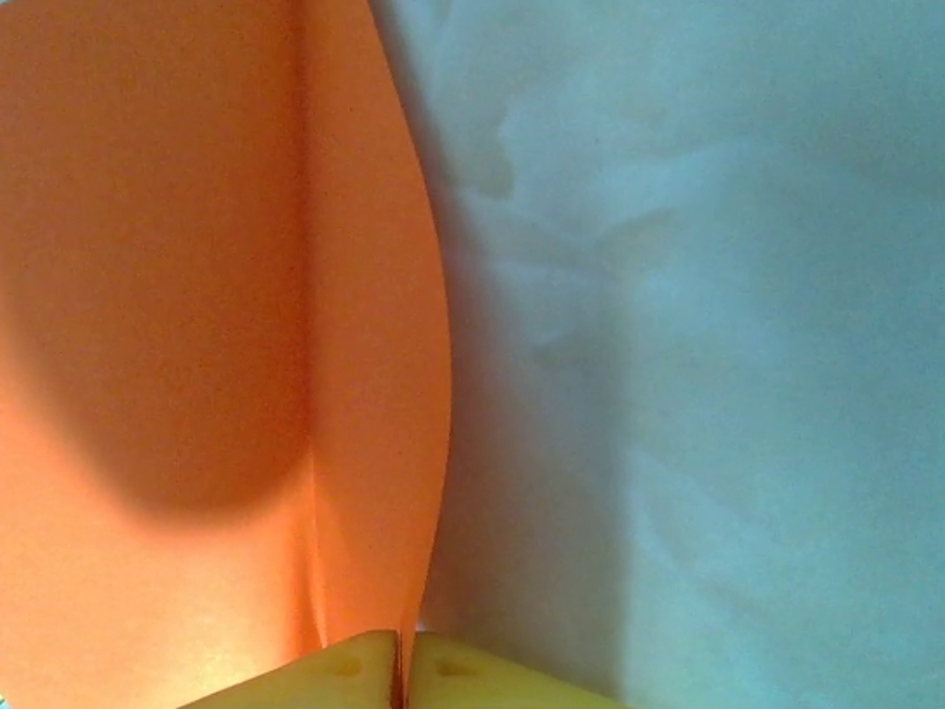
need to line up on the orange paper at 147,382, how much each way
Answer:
3.8 centimeters to the left, 3.1 centimeters up
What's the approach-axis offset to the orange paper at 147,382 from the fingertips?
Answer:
2.6 centimeters
